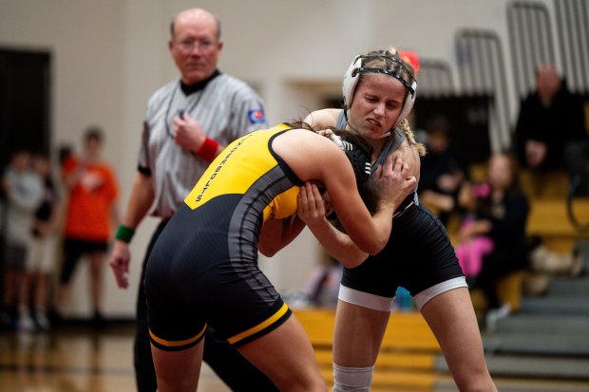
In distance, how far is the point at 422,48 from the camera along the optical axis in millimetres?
20359

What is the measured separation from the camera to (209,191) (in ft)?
18.6

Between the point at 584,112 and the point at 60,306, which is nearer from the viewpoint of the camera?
the point at 584,112

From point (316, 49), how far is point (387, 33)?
748 mm

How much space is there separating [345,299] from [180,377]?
56.2 inches

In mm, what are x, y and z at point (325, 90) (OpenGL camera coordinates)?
(337, 1152, -21437)

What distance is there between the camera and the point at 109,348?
16.2m

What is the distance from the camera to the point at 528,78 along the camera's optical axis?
765 inches

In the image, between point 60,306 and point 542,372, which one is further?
point 60,306

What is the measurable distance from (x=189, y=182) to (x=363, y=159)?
226 centimetres

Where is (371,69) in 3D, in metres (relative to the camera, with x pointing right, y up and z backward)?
(0.25, 0.41, -6.34)

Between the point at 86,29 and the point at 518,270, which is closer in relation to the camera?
the point at 518,270

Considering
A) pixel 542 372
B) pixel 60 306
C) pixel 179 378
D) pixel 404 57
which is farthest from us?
pixel 60 306

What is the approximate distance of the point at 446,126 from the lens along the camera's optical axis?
17.4 m

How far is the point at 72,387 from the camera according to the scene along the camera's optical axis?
12.0 metres

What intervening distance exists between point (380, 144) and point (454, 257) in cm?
64

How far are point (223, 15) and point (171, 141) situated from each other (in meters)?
12.2

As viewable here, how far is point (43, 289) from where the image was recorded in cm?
1900

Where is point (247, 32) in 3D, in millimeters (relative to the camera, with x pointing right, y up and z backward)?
(-486, 1687, -20266)

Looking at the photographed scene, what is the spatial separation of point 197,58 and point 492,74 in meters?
11.3

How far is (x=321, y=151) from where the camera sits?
18.3ft

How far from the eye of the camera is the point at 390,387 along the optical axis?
1243cm

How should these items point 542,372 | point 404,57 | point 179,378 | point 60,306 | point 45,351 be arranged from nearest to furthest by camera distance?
point 179,378
point 404,57
point 542,372
point 45,351
point 60,306
